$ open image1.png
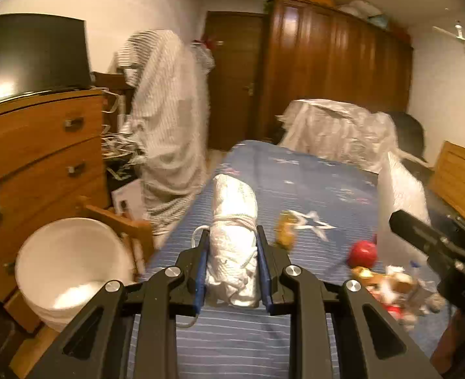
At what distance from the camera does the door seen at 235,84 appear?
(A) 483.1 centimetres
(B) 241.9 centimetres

(B) 241.9 centimetres

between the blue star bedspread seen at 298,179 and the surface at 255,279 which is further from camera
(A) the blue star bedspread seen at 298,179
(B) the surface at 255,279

(A) the blue star bedspread seen at 298,179

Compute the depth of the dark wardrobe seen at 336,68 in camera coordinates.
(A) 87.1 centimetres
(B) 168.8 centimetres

(B) 168.8 centimetres

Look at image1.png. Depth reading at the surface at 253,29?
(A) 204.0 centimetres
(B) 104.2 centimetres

(A) 204.0 centimetres

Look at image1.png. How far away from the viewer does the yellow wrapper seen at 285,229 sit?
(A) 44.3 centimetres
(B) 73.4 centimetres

(A) 44.3 centimetres

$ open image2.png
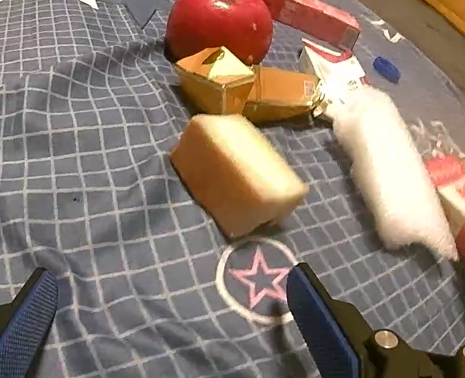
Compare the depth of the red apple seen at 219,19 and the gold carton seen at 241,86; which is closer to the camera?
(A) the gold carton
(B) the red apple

(A) the gold carton

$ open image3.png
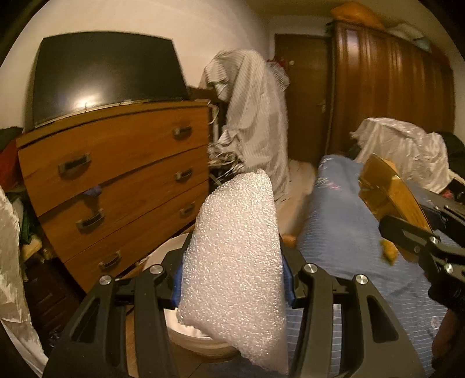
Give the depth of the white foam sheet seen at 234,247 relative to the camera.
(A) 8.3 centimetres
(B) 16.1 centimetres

(A) 8.3 centimetres

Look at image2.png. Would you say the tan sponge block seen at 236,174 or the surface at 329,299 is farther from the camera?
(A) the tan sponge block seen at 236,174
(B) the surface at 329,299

(A) the tan sponge block seen at 236,174

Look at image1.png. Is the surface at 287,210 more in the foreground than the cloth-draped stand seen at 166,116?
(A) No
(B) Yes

(B) Yes

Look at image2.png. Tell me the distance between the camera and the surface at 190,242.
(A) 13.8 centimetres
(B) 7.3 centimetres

(A) 13.8 centimetres

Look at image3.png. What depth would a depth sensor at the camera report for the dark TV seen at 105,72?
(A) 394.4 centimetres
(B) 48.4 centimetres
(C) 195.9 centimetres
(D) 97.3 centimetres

(B) 48.4 centimetres

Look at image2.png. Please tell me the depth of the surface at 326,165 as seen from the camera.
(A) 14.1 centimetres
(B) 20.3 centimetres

(B) 20.3 centimetres

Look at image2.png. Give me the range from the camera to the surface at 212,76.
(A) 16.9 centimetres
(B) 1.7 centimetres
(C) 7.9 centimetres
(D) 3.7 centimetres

(A) 16.9 centimetres

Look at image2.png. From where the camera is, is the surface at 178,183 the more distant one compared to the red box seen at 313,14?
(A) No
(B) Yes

(A) No

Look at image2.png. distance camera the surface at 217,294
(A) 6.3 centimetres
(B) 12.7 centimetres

(B) 12.7 centimetres

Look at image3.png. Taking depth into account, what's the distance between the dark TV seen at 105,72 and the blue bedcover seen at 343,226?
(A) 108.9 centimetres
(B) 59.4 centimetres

(A) 108.9 centimetres

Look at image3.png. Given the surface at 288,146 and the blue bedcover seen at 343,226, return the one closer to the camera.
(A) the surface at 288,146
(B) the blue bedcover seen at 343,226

(B) the blue bedcover seen at 343,226

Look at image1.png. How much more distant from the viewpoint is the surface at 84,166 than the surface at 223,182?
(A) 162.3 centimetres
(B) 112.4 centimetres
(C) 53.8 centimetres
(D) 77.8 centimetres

(C) 53.8 centimetres

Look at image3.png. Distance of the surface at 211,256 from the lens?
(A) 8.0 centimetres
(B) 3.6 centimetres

(A) 8.0 centimetres

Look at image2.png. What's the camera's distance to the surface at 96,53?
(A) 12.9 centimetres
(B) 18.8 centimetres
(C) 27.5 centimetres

(B) 18.8 centimetres

